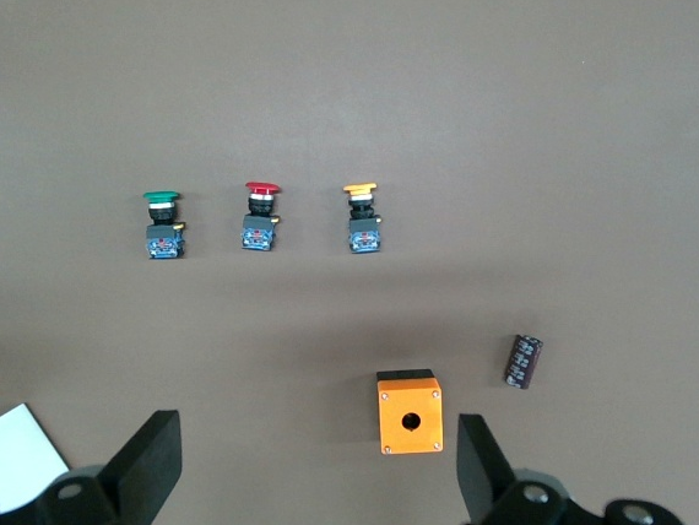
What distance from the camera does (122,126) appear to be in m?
0.57

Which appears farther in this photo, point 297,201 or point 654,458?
point 654,458

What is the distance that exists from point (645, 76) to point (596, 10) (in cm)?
9.8

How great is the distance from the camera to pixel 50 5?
0.55m

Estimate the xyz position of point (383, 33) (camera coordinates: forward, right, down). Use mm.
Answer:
(547, 40, -268)

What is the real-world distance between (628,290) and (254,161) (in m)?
0.49

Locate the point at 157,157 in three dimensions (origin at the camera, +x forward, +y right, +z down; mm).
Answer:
(571, -232, -127)

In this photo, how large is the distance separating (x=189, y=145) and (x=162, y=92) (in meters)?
0.07

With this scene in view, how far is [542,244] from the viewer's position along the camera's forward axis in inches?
22.89

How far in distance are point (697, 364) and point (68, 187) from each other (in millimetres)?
823

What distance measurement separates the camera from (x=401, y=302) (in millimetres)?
594

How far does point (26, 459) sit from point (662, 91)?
0.88 m

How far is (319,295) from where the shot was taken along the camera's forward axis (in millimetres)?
594

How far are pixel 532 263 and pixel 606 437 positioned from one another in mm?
256

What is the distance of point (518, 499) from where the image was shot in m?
0.10

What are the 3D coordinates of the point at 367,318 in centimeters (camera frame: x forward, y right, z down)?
(59.7, 2.2, 7.0)

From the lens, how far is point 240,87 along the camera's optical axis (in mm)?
558

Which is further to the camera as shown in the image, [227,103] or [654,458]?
[654,458]

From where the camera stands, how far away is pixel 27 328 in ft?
1.98

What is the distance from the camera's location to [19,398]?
0.62m

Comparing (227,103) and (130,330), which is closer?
(227,103)
